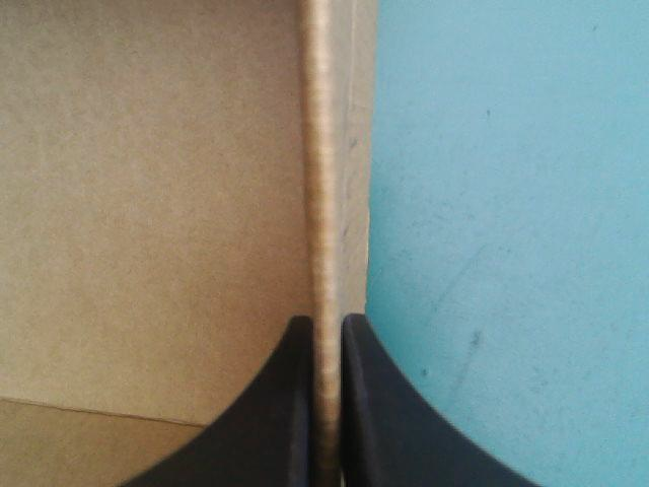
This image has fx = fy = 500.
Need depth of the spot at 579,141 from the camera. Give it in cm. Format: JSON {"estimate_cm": 31.5}
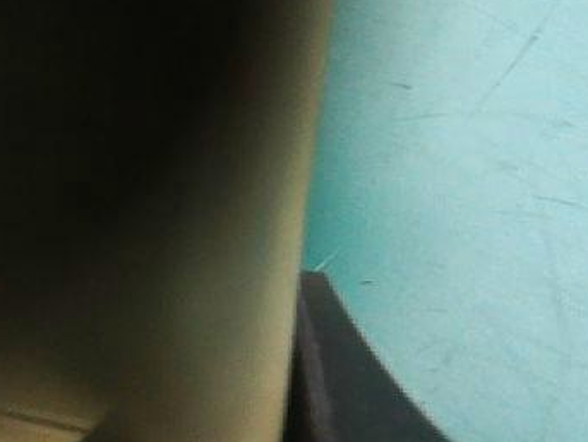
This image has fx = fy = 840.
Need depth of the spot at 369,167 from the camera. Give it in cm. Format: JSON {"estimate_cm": 23.4}
